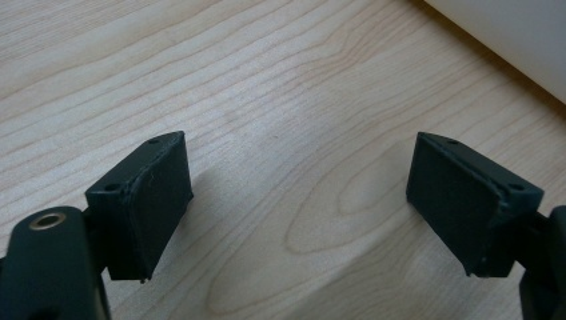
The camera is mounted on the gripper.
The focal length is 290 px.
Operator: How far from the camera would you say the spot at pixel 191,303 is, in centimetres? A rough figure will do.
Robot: Depth: 9 cm.
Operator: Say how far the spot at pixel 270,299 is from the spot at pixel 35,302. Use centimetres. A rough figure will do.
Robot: Best guess: 6 cm.
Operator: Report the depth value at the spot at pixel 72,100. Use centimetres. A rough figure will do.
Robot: 12 cm.
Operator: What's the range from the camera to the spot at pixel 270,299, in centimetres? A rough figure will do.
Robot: 9 cm, roughly.
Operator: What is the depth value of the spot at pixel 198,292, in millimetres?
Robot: 89 mm, roughly.
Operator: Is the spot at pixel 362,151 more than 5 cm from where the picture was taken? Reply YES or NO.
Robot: YES
